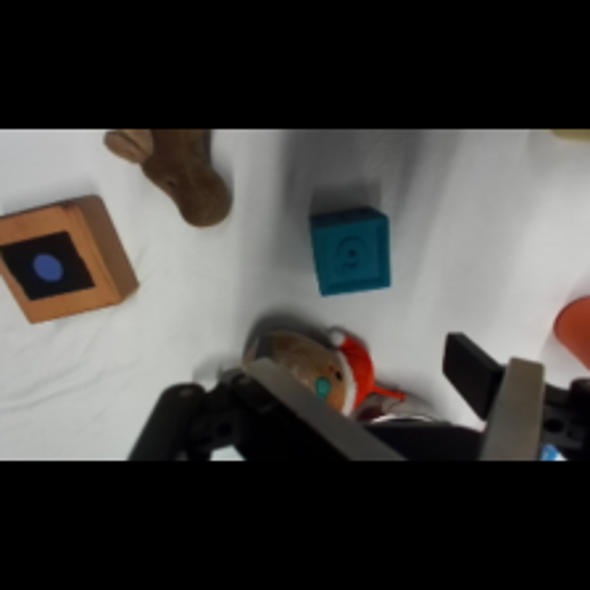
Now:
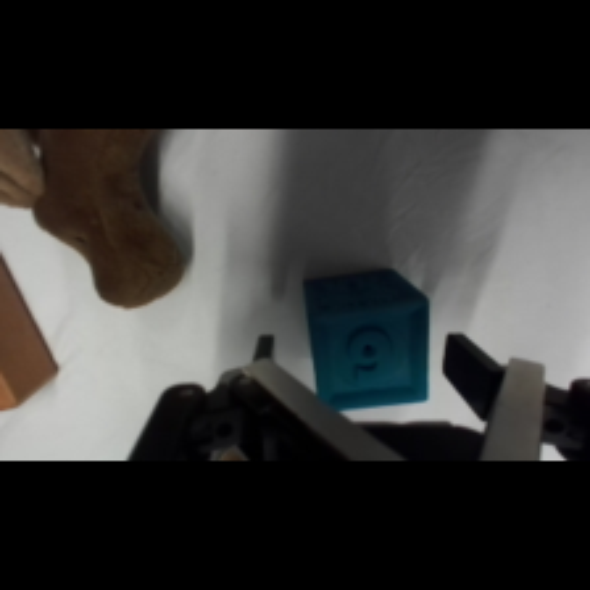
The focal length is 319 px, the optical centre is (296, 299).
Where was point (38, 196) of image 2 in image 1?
[149, 155]
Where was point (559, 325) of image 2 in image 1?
[489, 245]
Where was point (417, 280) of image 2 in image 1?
[387, 214]
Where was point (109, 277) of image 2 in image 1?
[191, 206]
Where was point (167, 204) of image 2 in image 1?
[215, 163]
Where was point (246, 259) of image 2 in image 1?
[269, 201]
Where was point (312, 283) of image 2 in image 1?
[315, 217]
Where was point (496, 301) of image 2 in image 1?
[443, 228]
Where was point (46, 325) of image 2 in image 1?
[131, 252]
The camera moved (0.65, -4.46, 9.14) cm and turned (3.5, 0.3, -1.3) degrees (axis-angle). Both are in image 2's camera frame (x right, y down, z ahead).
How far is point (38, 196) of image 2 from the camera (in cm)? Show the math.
Same point in image 1: (149, 155)
Lens distortion: small
With the camera's turn undone = (149, 155) rotated by (-3.5, -0.3, 1.3) degrees = (154, 174)
Shift in x = 154 - 38 = 116 px
Pixels from centre = 154 - 296 = -142 px
Depth = (focal length · move right - pixels from centre · move ahead) / shift = (319 · 0.65 - (-142) · 9.14) / 116 = (207.35 - (-1297.88)) / 116 = 1505.23 / 116 = 13.0 cm
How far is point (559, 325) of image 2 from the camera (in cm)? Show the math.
Same point in image 1: (489, 245)
Lens distortion: small
With the camera's turn undone = (489, 245) rotated by (-3.5, -0.3, 1.3) degrees = (486, 269)
Shift in x = 486 - 559 = -73 px
Pixels from centre = 486 - 296 = 190 px
Depth = (focal length · move right - pixels from centre · move ahead) / shift = (319 · 0.65 - 190 · 9.14) / (-73) = (207.35 - 1736.6) / (-73) = -1529.25 / (-73) = 20.9 cm
